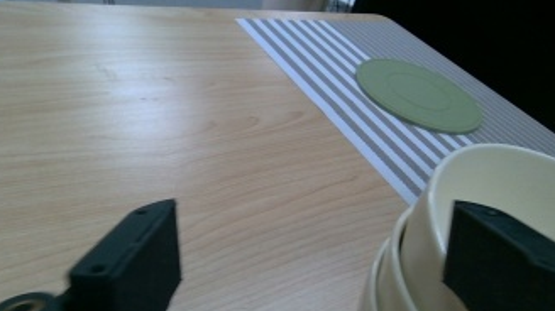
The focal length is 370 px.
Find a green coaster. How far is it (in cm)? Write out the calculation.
Pixel: (412, 92)
Edges: (358, 71), (480, 120)
Apparent size = sqrt((480 - 358)**2 + (120 - 71)**2) = 131 px
Real size ~ 15.6 cm
Depth = focal length * real size / apparent size = 370 * 15.6 / 131 = 44.1 cm
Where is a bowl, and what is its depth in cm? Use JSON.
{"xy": [501, 176], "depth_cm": 16.8}
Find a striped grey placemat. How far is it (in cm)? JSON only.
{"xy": [318, 49], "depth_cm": 47.6}
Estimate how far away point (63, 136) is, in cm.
26.7
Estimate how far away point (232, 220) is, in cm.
24.9
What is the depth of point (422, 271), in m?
0.113
